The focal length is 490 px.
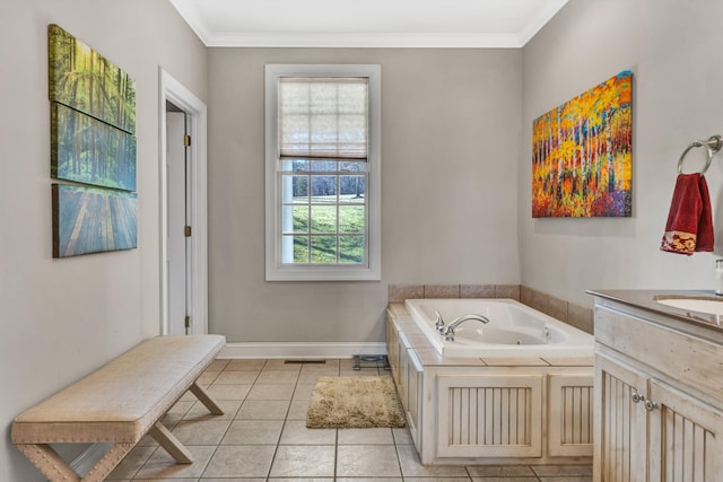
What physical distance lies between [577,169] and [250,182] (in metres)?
2.44

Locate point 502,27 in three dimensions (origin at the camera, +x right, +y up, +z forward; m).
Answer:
(1.09, 1.66, 3.78)

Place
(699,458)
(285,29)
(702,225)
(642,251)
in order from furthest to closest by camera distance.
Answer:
(285,29), (642,251), (702,225), (699,458)

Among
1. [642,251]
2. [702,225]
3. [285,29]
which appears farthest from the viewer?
[285,29]

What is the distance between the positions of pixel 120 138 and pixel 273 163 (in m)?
1.67

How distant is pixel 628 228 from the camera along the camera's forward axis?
2451 mm

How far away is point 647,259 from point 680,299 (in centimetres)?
68

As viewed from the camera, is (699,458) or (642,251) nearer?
(699,458)

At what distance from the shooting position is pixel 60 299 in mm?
1921

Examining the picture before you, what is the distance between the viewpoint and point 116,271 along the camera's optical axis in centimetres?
238

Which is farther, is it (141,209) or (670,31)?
(141,209)

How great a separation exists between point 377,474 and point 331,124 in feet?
8.81

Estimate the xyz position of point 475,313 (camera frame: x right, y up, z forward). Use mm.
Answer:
(872, -555, 3734)

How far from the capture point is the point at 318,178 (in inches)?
158

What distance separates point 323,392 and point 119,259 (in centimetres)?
153

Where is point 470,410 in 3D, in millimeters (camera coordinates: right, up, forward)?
(510, -793, 2275)

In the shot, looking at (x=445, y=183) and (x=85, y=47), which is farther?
(x=445, y=183)

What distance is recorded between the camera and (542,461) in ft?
7.52

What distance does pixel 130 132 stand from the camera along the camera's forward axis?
8.10 ft

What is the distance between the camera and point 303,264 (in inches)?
159

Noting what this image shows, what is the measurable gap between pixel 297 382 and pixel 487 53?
9.76ft

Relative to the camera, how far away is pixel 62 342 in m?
1.94

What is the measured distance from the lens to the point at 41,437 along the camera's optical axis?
5.29 feet
